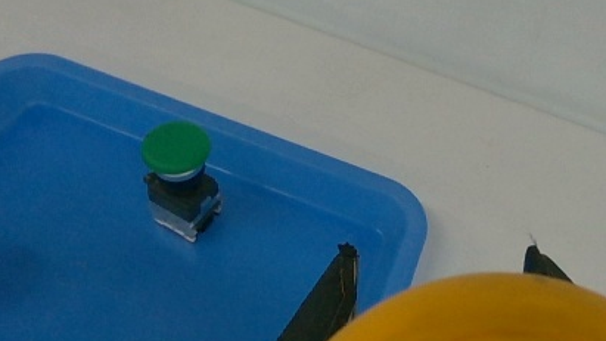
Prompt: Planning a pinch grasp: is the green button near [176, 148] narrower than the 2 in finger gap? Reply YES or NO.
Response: YES

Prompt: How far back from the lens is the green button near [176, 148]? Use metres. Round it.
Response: 0.33

